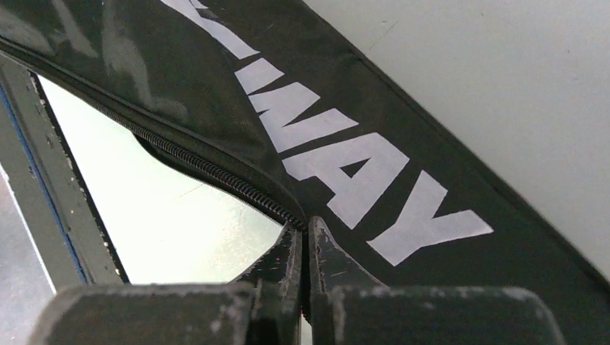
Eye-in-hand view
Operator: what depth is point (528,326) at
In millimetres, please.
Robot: roughly 31 mm
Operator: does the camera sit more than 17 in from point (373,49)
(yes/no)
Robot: no
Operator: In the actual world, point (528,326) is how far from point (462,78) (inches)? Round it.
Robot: roughly 9 in
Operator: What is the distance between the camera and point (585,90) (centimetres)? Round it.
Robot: roughly 20 cm
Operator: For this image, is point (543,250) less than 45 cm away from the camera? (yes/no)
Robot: yes
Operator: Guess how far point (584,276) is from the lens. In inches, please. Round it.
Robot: roughly 8 in
